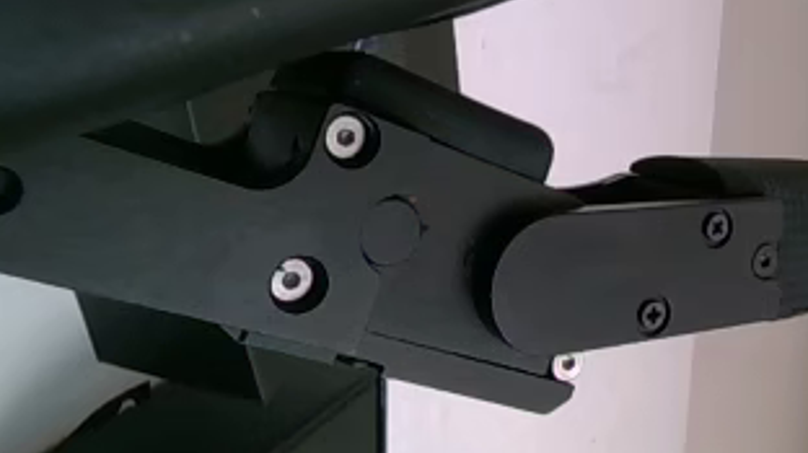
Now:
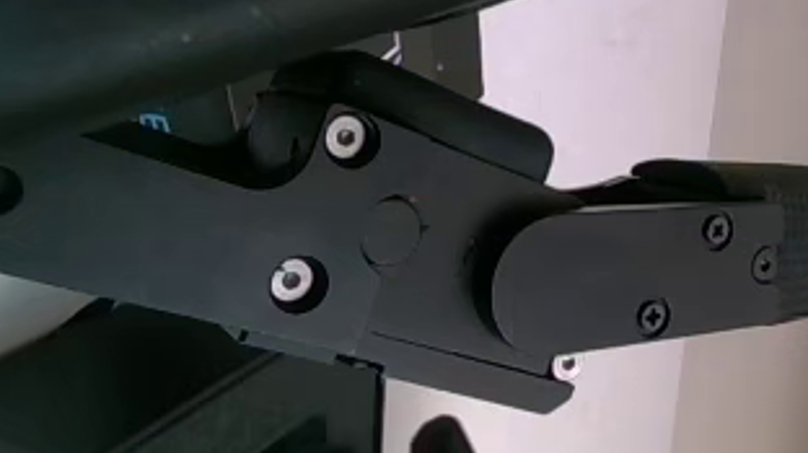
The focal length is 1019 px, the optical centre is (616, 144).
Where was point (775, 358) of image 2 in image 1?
[784, 373]
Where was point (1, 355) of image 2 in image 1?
out of view
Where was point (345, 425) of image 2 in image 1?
out of view
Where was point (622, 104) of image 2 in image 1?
[620, 139]
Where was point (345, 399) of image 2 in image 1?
out of view
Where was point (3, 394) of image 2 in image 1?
out of view
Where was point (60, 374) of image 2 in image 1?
out of view
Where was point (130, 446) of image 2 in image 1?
out of view
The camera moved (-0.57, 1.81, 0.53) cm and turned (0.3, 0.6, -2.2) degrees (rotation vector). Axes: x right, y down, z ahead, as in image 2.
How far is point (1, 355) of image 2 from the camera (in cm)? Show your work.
Same point in image 1: out of view, so can't triangulate
Depth ≈ 16.6 cm
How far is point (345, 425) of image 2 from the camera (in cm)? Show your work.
Same point in image 1: out of view, so can't triangulate
Depth ≈ 20.7 cm
